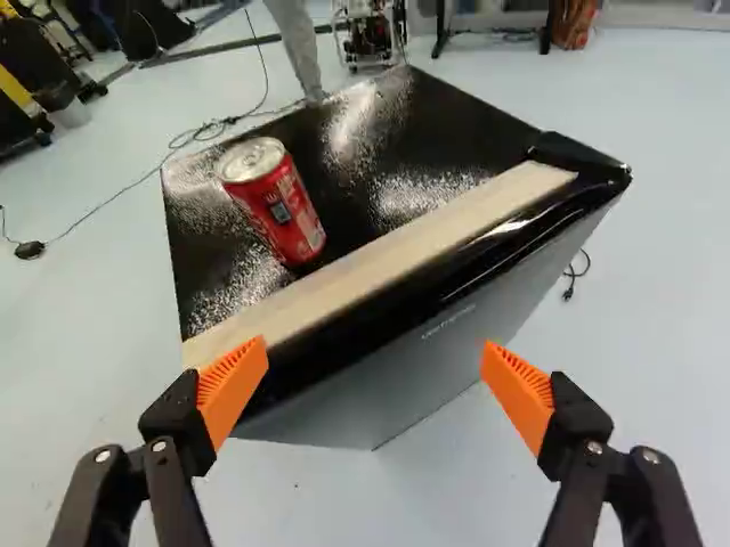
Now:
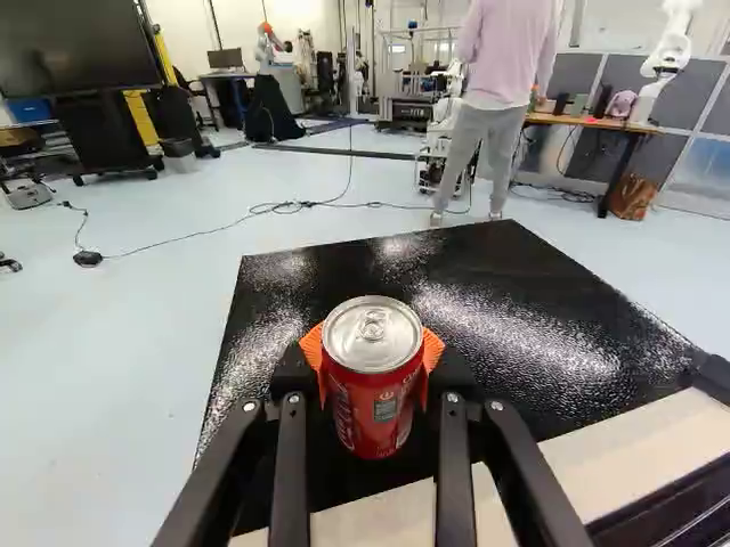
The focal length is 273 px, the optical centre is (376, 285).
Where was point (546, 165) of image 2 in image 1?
[483, 1]
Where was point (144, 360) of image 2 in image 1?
[137, 319]
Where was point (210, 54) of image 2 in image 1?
out of view
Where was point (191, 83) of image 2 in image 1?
[33, 8]
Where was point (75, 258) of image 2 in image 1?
[17, 253]
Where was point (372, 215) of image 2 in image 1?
hidden
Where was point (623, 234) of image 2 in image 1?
[562, 67]
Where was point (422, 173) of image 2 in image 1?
[346, 46]
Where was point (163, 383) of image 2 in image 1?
[164, 330]
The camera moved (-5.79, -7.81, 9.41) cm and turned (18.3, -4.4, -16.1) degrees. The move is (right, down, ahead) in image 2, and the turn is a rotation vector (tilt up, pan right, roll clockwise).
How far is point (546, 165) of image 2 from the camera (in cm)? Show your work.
Same point in image 1: (483, 1)
Lens distortion: too large to triangulate
Depth ≈ 292.5 cm
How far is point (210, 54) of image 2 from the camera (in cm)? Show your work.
Same point in image 1: out of view, so can't triangulate
Depth ≈ 501.7 cm
